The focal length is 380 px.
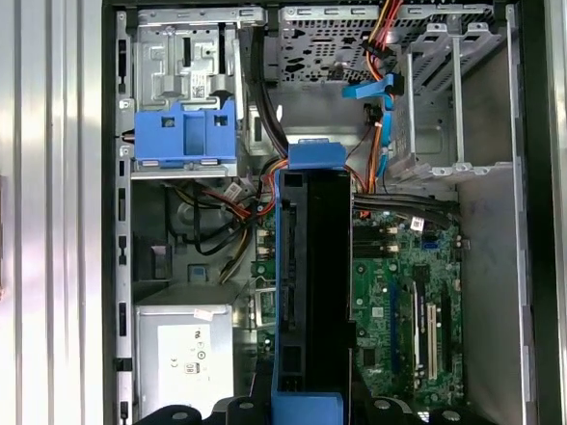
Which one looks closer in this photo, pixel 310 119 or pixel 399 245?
pixel 399 245

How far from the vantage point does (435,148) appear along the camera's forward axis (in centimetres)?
47.2

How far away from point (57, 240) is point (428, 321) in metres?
0.459

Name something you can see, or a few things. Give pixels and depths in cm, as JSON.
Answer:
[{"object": "blue bracket", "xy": [186, 139], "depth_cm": 31.2}, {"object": "power supply", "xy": [186, 355], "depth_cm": 30.9}]

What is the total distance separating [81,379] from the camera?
463 mm

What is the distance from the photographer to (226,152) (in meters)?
0.305

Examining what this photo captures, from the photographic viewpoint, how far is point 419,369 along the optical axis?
384 mm

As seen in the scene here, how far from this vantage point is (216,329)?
1.019 feet

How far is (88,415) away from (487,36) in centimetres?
59.4

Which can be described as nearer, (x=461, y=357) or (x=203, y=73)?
(x=203, y=73)

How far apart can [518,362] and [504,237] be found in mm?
114

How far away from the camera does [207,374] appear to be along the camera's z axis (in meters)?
0.309

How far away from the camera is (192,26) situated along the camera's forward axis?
319 millimetres

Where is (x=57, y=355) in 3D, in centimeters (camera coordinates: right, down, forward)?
(-27.9, 17.6, 46.5)

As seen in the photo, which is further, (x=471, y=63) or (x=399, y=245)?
(x=399, y=245)

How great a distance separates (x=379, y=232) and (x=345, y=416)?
345 millimetres

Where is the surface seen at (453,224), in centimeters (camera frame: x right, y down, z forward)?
(20.3, 1.4, 45.1)

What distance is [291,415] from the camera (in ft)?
0.384
